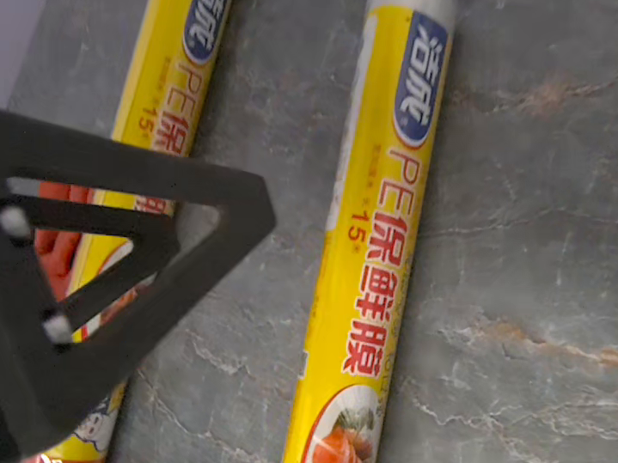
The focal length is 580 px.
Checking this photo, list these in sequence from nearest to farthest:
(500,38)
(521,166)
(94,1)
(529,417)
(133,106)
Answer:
1. (529,417)
2. (521,166)
3. (500,38)
4. (133,106)
5. (94,1)

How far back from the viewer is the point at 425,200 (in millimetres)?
274

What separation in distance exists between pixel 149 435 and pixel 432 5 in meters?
0.264

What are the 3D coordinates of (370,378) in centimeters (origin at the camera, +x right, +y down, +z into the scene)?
(2.7, 5.7, 23.8)

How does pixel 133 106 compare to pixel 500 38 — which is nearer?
pixel 500 38

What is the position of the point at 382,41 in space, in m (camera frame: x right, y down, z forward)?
(0.034, -0.074, 0.258)

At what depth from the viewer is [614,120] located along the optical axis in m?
0.225

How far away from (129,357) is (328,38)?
23.4 centimetres

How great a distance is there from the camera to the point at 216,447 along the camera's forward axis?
320 mm

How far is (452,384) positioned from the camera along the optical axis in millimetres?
243

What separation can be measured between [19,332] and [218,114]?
10.30 inches

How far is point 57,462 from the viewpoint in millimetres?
343

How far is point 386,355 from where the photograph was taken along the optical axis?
244mm

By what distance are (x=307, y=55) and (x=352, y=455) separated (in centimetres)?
20.5

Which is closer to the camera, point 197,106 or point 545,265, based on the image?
point 545,265

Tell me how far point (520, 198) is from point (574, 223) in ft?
0.089

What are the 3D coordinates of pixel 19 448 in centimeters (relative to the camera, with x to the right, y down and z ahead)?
(-5.4, 4.0, 12.4)

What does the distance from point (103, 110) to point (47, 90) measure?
7.0cm

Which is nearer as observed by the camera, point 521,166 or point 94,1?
point 521,166

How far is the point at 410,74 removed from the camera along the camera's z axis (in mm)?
253

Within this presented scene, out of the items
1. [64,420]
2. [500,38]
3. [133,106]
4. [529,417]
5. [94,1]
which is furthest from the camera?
[94,1]

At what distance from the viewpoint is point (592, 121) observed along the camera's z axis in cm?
23.1

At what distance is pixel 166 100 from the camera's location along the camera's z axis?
1.171 feet
